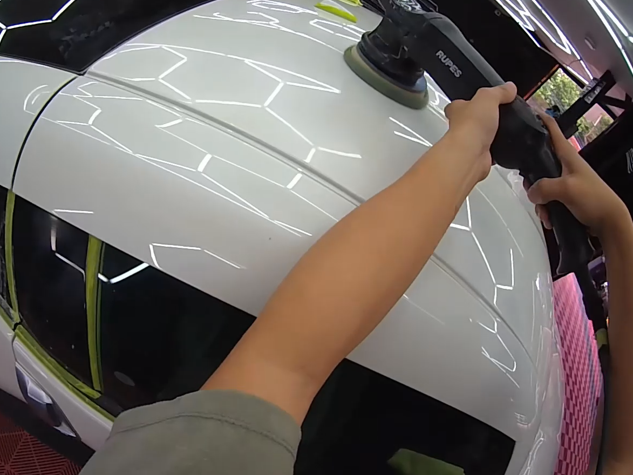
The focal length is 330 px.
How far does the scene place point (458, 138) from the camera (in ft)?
0.798

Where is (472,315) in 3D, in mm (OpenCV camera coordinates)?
(216, 99, 405)

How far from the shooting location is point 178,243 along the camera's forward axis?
0.267 metres

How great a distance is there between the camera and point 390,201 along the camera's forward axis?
21.2 cm

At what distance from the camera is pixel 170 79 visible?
1.307 meters

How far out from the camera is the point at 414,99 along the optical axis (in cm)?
43.7

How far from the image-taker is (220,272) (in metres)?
0.274

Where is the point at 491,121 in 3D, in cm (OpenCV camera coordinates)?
(16.5, -10.3, 25.8)

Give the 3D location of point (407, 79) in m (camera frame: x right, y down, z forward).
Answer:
(0.137, -0.216, 0.414)

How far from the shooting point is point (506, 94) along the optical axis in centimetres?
27.0

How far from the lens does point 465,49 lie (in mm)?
310

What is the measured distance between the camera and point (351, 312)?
17.5 centimetres
